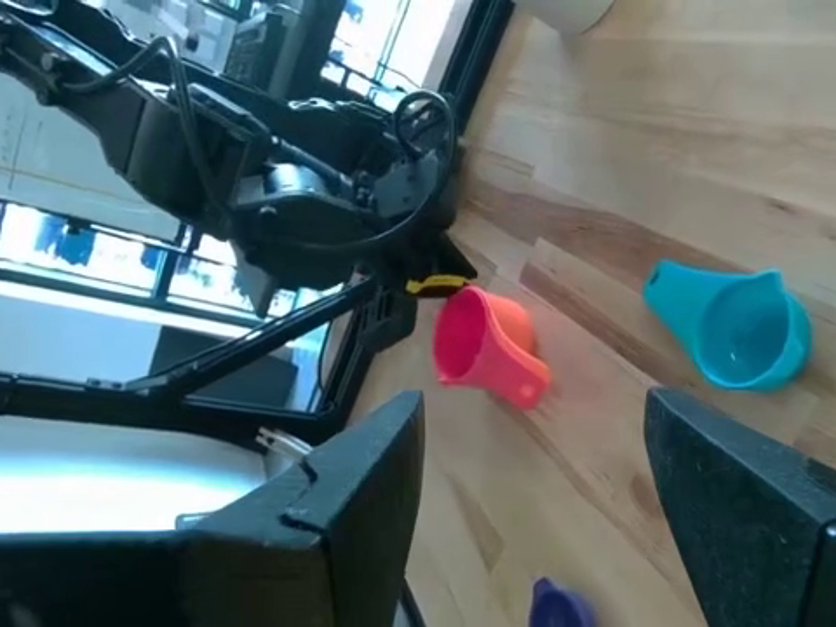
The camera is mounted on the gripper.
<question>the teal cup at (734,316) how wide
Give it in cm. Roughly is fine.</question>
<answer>8 centimetres.</answer>
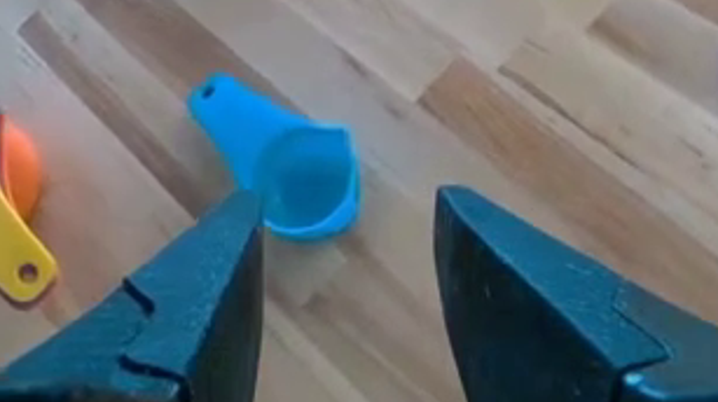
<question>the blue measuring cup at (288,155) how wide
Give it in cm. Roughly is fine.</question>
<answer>5 centimetres.</answer>
